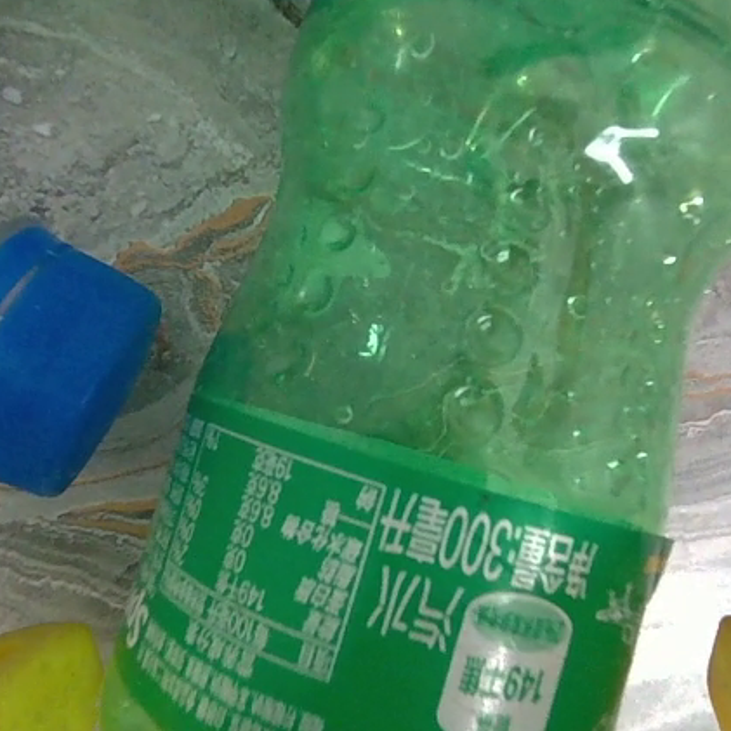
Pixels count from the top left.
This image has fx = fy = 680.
Query: Seen from my wrist camera, is the green bottle near (488, 419) above or below my line, and how far?
Result: 4.4 centimeters up
Query: Sideways adjustment for the green bottle near (488, 419)?
Result: 0.8 centimeters to the right
